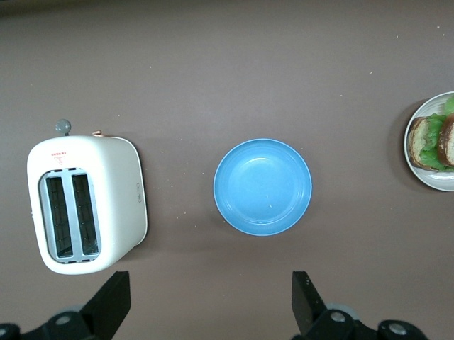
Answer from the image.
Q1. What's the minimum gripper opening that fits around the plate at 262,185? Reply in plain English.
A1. The plate at 262,185 measures 7.8 inches across.

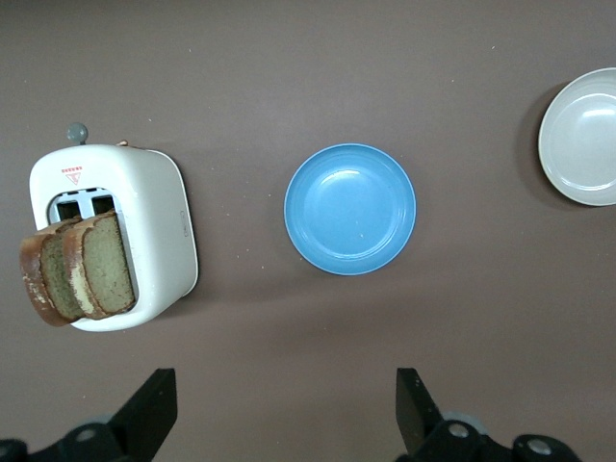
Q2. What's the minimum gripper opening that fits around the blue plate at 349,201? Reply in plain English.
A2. The blue plate at 349,201 measures 7.7 inches across.

